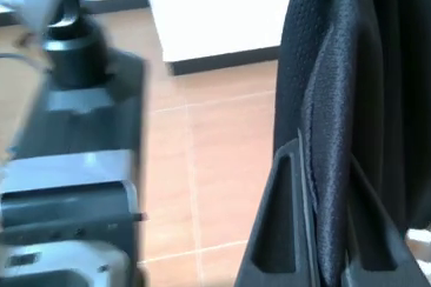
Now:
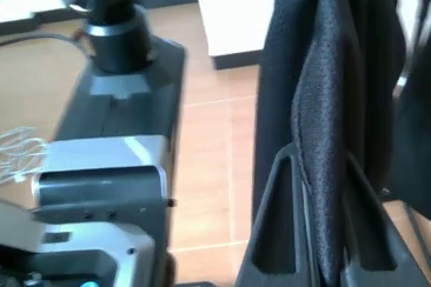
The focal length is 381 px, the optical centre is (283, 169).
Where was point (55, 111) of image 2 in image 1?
[0, 122]
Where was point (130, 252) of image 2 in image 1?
[102, 269]
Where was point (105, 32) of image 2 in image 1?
[63, 46]
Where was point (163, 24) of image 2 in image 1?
[112, 30]
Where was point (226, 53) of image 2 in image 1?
[182, 59]
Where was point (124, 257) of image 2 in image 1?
[96, 274]
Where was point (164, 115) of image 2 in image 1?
[127, 129]
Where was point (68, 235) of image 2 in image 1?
[35, 257]
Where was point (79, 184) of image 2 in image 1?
[42, 203]
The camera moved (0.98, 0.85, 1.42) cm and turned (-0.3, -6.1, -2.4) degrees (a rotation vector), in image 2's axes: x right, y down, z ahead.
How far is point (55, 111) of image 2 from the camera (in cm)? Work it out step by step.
Same point in image 1: (0, 122)
Lens distortion: small
Without the rotation = (0, 122) rotated by (0.3, 6.1, 2.4) degrees = (60, 113)
Shift in x = 60 - 55 = 5 px, too small to triangulate
Estimated depth ≈ 184.9 cm
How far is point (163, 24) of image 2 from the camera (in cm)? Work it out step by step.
Same point in image 1: (112, 30)
Lens distortion: small
Without the rotation = (112, 30) rotated by (0.3, 6.1, 2.4) degrees = (164, 27)
Shift in y = 27 - 24 = 3 px, too small to triangulate
Estimated depth ≈ 231.3 cm
